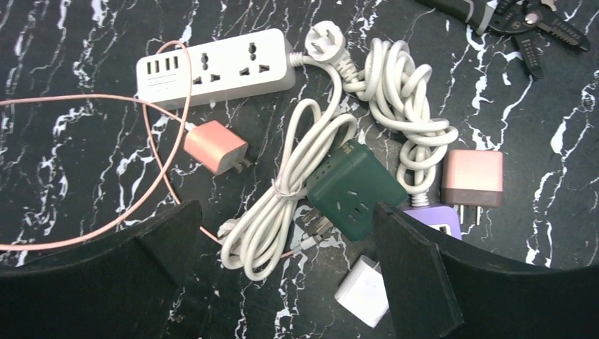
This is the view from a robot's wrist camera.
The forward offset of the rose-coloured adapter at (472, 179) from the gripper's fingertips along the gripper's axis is 7 cm.
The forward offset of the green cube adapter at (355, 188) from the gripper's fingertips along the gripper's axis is 5 cm.
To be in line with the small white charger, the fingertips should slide 6 cm right.
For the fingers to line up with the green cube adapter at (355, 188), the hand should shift 5 cm right.
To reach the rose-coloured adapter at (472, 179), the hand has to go right.
